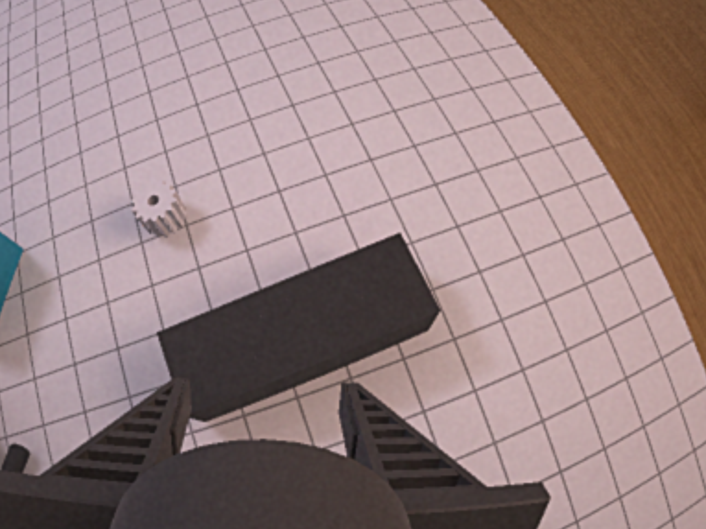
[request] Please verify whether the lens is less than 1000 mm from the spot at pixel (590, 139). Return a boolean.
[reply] False
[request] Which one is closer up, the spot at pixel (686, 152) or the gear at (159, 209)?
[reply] The gear at (159, 209).
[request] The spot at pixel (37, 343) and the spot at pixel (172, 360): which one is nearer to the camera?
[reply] The spot at pixel (172, 360).
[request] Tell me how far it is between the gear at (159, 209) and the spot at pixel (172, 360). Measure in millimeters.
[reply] 72 mm.
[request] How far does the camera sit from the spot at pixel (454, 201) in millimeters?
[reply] 231 mm.
